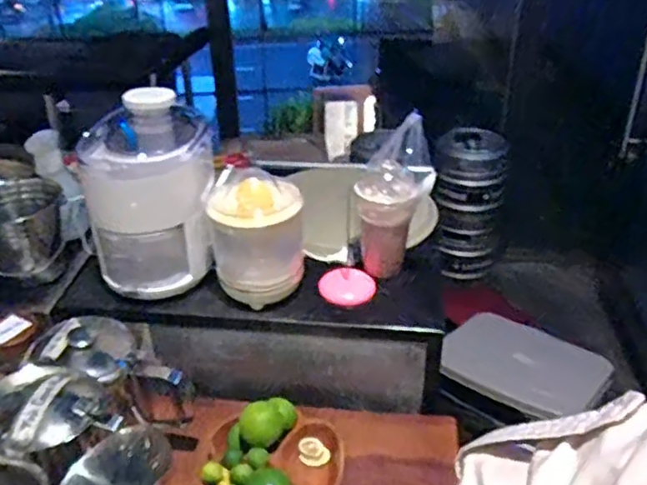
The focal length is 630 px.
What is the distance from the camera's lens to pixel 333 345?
3.042ft

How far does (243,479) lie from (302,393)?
0.225 metres

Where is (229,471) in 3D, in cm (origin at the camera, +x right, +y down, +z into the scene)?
(-11.9, 29.1, 79.8)

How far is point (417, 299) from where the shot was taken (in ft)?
3.271

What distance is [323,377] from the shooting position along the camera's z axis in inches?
37.90

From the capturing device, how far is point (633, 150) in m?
1.782

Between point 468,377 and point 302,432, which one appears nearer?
point 302,432

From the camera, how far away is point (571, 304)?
6.883 feet

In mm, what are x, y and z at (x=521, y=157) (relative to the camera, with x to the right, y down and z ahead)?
(616, -263, 1952)

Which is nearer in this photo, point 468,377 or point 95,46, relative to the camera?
point 468,377

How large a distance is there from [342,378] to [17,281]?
20.15 inches

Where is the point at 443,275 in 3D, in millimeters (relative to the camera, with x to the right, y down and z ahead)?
(401, 110, 2089)

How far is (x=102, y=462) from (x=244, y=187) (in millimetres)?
423

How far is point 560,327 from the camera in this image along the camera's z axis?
2.144 meters

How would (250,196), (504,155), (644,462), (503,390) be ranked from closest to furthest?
(644,462) < (250,196) < (503,390) < (504,155)

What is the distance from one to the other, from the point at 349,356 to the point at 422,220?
1.014ft

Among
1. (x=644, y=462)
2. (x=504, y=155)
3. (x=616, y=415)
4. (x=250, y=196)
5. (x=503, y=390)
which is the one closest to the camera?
(x=644, y=462)

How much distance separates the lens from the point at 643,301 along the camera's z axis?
205.1 centimetres

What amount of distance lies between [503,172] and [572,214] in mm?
267

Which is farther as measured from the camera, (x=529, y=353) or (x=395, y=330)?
(x=529, y=353)

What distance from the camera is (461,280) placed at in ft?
6.922

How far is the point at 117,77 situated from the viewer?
2.045 meters

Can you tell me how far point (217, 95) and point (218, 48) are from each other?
0.166m
